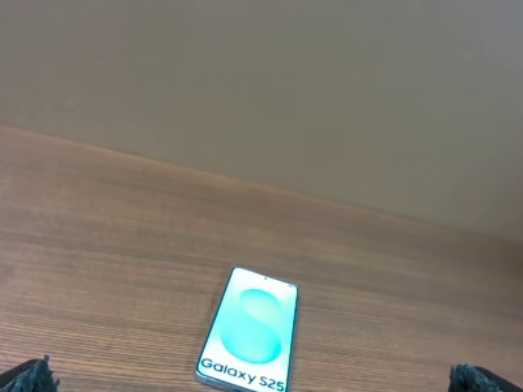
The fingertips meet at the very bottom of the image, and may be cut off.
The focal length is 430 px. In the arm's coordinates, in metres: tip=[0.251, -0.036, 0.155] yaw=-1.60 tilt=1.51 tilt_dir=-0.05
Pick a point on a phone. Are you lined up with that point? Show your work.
Phone: at (243, 362)
Going straight down, the gripper lands: below the picture
Error right in the picture ≈ 0.036 m
Error up in the picture ≈ 0.165 m
Picture right, in the arm's axes = (cos(yaw), sin(yaw)) = (cos(-1.60), sin(-1.60)) = (-0.029, -1.000)
Picture up, in the arm's axes = (-sin(yaw), cos(yaw)) = (1.000, -0.029)
Move = error right × picture right + error up × picture up = 0.036 × (-0.029, -1.000) + 0.165 × (1.000, -0.029) = (0.164, -0.041) m
New position = tip + move = (0.251, -0.036) + (0.164, -0.041) = (0.415, -0.077) m
Distance to move = √(0.164² + (-0.041)²) = 0.169 m
Lined up (within 0.02 m)? 0.169 ≥ 0.02, so no
